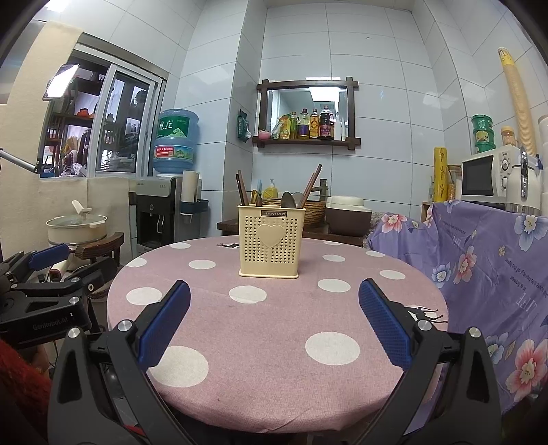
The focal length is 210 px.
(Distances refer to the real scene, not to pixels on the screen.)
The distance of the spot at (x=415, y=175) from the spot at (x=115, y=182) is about 192.6 cm.
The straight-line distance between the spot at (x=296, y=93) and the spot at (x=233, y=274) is 147.4 cm.
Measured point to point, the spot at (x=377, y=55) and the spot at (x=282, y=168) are 127.4 cm apart.
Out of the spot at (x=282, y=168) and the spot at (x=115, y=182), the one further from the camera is the spot at (x=282, y=168).
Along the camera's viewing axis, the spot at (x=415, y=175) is 121.9 cm out.
